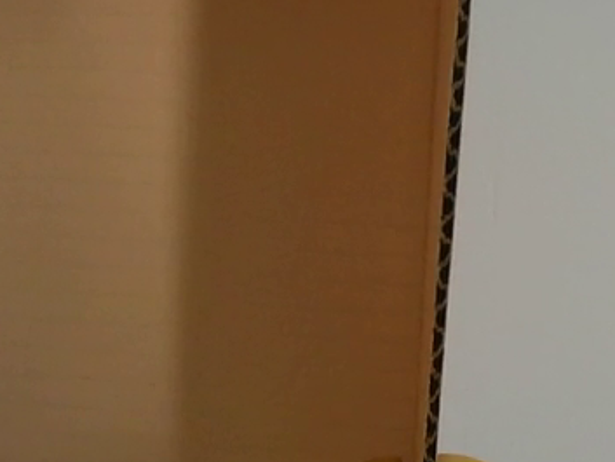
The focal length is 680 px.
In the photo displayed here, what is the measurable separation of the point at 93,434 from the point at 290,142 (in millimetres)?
62

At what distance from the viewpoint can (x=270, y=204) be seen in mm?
119

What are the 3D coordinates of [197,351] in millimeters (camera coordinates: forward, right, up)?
(122, -19, -21)

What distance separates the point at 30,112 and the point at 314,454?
76 millimetres

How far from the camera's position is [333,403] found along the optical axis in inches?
4.70

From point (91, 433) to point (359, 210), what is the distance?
0.061 metres

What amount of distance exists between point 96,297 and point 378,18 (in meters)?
0.068

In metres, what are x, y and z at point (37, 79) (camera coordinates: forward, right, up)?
(0.123, -0.045, 0.026)

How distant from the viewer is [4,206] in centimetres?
12.5

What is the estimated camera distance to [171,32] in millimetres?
119

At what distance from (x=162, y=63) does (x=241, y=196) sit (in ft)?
0.085

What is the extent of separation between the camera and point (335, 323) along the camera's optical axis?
0.387ft

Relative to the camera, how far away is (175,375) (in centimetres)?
12.3

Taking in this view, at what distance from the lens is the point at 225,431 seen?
123 mm

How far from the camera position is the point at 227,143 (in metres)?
0.119

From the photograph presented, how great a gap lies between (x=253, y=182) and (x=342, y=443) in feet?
0.158

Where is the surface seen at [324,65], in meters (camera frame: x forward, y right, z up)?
(0.116, 0.003, 0.028)

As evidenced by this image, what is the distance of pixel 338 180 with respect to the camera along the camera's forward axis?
11.6 cm
